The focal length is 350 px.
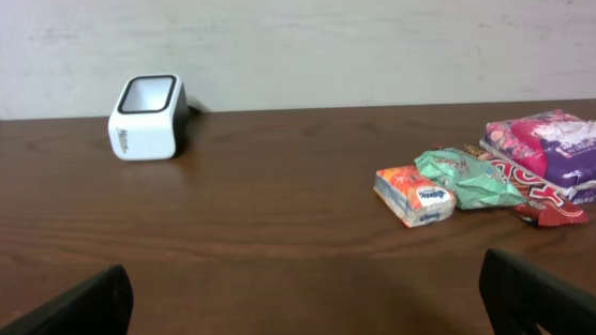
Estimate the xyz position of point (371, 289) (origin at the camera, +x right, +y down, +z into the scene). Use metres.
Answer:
(0.060, 0.101, 0.288)

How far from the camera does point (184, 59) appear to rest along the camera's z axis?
0.565 m

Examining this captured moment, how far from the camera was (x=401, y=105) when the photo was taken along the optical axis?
0.603m

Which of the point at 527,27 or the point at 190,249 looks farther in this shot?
the point at 527,27

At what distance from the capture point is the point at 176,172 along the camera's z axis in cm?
45.2

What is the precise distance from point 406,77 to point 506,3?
17.5cm

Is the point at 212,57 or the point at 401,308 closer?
the point at 401,308

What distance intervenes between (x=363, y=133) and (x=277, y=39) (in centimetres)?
20.3

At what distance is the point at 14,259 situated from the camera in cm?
33.1

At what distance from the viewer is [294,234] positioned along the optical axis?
0.346m

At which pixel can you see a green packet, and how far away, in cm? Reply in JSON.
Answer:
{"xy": [465, 178], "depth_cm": 35.1}

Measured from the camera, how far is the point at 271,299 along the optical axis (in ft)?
0.931

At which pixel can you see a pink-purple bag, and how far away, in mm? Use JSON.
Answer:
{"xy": [562, 146], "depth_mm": 360}

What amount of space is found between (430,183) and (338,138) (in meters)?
0.183

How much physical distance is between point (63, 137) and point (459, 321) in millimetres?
603

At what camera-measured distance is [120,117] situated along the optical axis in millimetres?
456

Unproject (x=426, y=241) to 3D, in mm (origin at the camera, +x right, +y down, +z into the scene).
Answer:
(122, 70, 332)

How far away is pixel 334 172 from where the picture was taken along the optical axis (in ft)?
1.432

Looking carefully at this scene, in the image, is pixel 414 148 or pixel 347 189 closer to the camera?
pixel 347 189

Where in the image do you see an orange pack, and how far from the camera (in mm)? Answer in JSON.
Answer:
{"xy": [415, 195], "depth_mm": 342}
